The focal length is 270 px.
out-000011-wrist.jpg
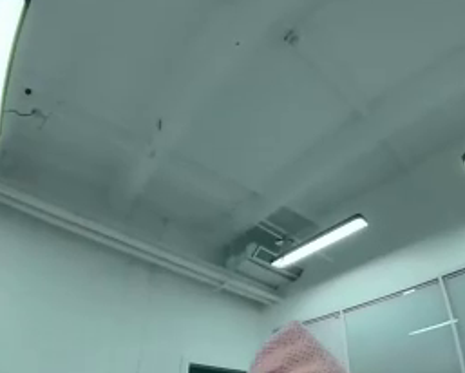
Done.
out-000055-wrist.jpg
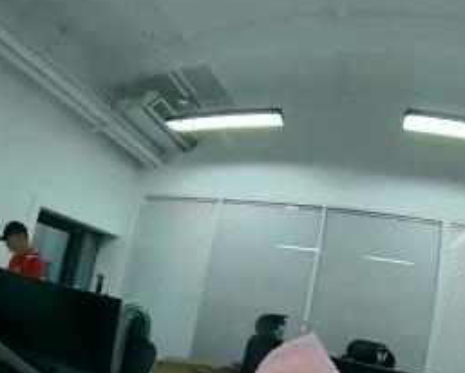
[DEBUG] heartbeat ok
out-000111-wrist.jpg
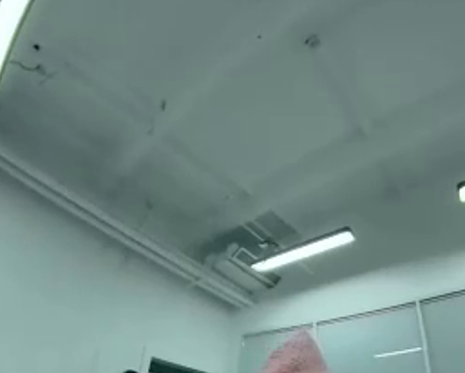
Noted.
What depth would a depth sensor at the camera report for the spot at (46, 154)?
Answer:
Approximately 3.06 m.
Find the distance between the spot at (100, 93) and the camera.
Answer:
Approximately 2.47 m.
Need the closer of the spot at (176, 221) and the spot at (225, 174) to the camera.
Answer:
The spot at (225, 174).
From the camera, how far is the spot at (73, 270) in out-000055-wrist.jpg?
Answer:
Approximately 3.16 m.
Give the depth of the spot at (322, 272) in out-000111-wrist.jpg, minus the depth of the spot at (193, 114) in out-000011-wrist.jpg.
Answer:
0.77 m.
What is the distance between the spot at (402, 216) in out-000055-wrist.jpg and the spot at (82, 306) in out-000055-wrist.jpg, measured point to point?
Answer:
Approximately 2.64 m.
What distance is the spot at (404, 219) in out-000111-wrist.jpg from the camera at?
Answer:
Approximately 2.83 m.
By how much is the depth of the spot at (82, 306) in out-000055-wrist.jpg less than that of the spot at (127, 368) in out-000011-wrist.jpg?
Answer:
1.66 m.
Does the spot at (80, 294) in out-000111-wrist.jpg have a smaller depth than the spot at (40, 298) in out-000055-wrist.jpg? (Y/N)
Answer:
N.
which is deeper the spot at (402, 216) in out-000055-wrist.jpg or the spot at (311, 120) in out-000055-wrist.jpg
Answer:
The spot at (311, 120) in out-000055-wrist.jpg.
